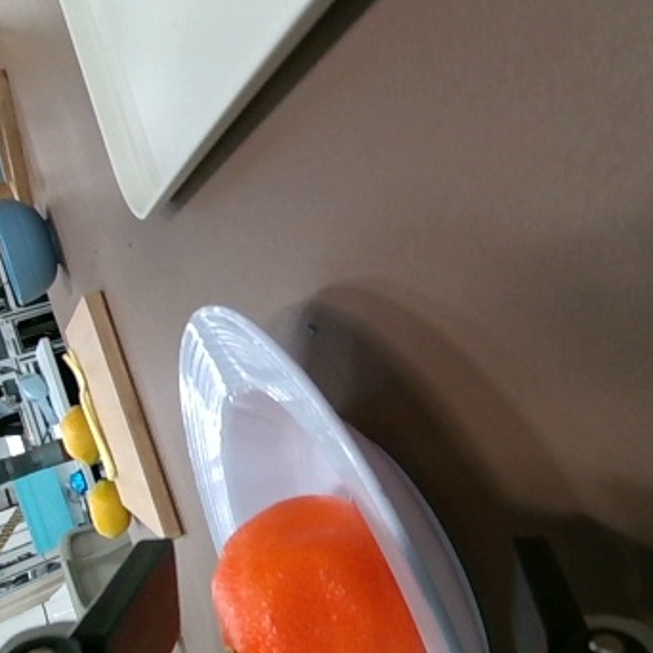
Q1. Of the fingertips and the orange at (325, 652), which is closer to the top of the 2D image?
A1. the fingertips

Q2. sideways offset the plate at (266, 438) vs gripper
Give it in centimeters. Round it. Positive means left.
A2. 4

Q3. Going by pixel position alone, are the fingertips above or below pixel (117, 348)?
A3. below

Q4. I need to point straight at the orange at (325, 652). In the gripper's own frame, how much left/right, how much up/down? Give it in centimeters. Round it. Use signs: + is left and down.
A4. (1, 4)

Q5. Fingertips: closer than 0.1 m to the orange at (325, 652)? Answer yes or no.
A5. yes

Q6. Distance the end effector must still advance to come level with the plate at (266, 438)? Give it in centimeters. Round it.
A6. 12

